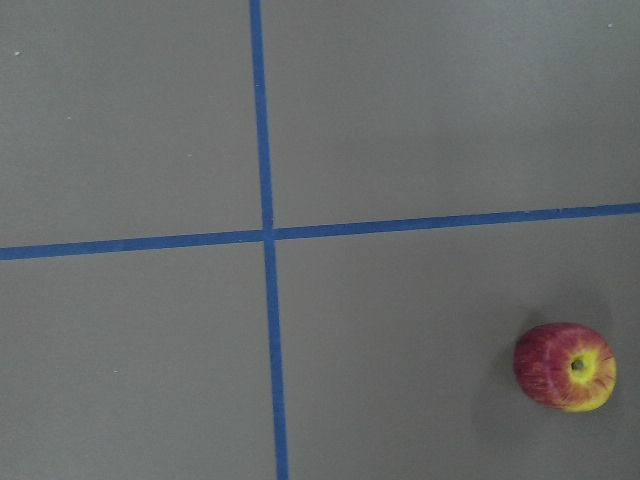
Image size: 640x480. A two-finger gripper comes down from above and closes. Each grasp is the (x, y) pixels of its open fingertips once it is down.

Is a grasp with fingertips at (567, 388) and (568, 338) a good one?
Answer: No

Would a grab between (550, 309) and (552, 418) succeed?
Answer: Yes

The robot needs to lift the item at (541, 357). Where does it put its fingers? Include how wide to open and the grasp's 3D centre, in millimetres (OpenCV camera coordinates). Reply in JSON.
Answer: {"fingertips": [[543, 416], [571, 311]], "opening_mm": 90, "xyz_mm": [196, 101, 383]}

